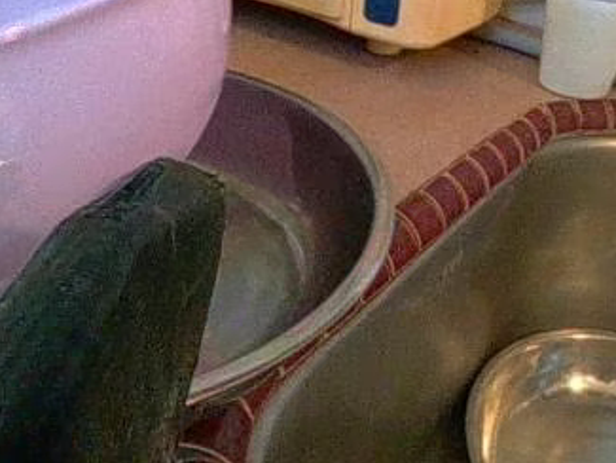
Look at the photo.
Relative to the camera, the spot at pixel (366, 154) sits at a depth of 23 centimeters.
Between the spot at pixel (188, 181) and the spot at pixel (423, 86), the distance is 29 centimeters.
Of the two, the spot at pixel (423, 86) and the spot at pixel (10, 247), the one nearest the camera is the spot at pixel (10, 247).
